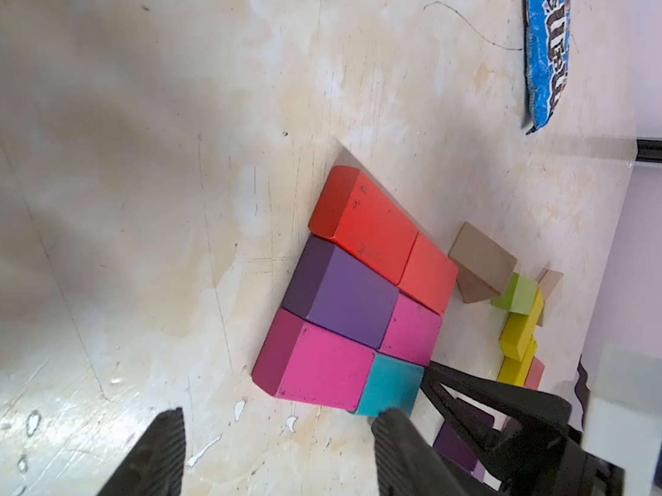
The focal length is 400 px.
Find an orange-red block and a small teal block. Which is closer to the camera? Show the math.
Orange-red block: at (357, 218), depth: about 16.4 cm
Small teal block: at (393, 381), depth: about 20.8 cm
Depths: 16.4 < 20.8
Closer to the camera: orange-red block
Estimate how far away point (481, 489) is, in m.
0.183
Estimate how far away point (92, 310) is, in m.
0.113
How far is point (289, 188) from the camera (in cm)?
15.6
